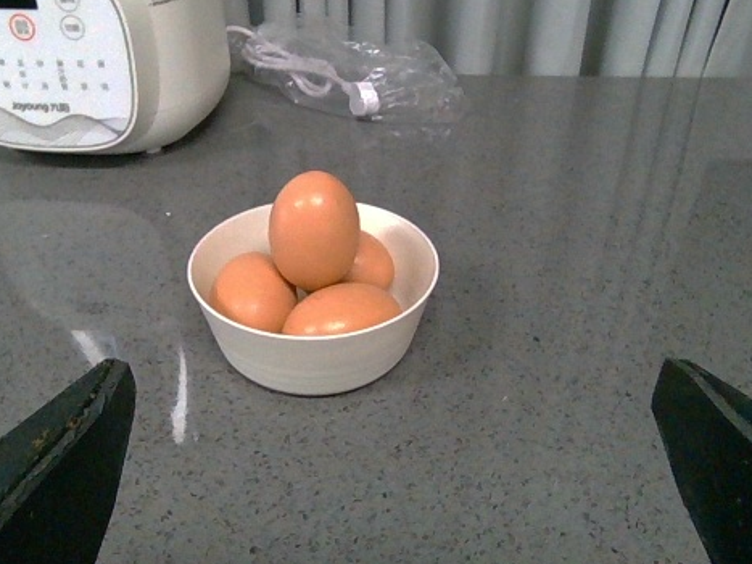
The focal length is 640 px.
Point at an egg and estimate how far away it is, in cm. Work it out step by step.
Location: (316, 221)
Endpoints: (307, 171), (319, 287)
Apparent size = √((319 - 307)² + (287 - 171)²) = 117 px
Real size ≈ 5.3 cm
Depth = focal length × real size / apparent size = 640 × 5.3 / 117 = 29.0 cm
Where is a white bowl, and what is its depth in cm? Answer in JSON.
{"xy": [287, 363], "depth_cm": 26.8}
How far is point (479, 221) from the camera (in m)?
0.43
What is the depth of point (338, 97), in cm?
60.4
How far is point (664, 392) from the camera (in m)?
0.10
